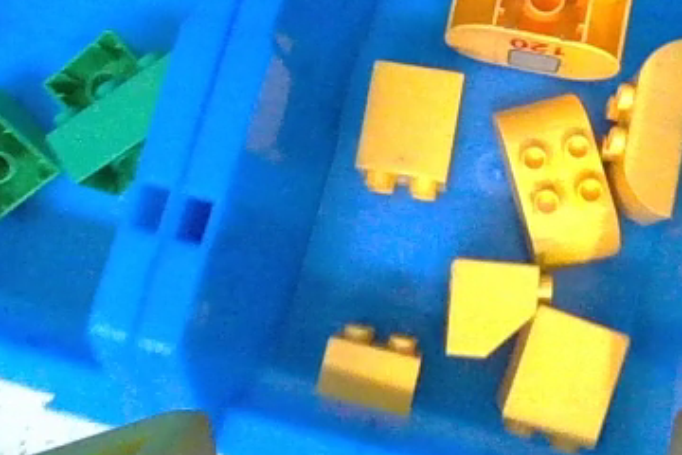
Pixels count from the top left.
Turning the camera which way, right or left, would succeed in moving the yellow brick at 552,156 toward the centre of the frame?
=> right
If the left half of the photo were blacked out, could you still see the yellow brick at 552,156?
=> yes
